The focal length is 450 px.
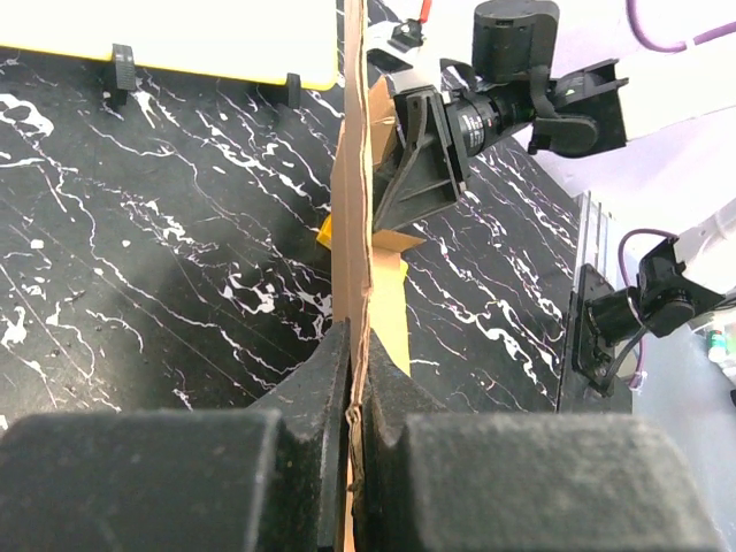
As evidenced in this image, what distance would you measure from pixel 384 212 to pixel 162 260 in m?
0.179

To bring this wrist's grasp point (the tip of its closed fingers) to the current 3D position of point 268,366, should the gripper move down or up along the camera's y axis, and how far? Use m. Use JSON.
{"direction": "down", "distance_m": 0.042}

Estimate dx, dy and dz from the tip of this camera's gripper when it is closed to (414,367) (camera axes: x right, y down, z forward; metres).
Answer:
(0.050, 0.058, 0.246)

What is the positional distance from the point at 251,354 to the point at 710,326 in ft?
2.963

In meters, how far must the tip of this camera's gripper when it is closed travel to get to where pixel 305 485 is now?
0.099

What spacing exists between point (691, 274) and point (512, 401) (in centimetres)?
24.4

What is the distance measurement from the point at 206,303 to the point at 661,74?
1.312 feet

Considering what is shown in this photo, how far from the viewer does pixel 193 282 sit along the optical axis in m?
0.313

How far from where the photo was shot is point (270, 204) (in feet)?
1.250

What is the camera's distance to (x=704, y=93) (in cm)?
35.9

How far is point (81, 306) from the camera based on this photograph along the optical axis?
0.874 ft

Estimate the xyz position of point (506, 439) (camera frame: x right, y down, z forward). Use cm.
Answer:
(1.1, 1.2, 3.2)

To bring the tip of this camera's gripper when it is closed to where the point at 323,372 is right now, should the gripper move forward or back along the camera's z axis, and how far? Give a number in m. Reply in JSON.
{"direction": "back", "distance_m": 0.050}

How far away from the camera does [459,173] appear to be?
394 millimetres

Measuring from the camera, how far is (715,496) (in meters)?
0.603

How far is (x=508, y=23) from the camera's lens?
13.89 inches

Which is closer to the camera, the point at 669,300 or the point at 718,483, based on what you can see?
the point at 669,300

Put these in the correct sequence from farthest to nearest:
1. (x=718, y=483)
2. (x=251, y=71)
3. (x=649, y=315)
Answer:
(x=718, y=483) → (x=649, y=315) → (x=251, y=71)

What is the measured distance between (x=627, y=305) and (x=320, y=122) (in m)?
0.425

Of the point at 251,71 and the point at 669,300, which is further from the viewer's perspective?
the point at 669,300

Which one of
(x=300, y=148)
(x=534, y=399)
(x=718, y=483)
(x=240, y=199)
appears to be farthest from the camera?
(x=718, y=483)

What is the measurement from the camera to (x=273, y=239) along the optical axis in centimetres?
36.7

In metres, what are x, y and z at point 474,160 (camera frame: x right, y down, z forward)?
(0.156, -0.161, 0.613)

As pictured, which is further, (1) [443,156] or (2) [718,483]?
(2) [718,483]

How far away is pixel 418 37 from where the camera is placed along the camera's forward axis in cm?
37.4

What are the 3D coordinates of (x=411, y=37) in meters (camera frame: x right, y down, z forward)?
(0.043, -0.201, 0.372)

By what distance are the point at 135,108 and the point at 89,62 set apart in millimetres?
47
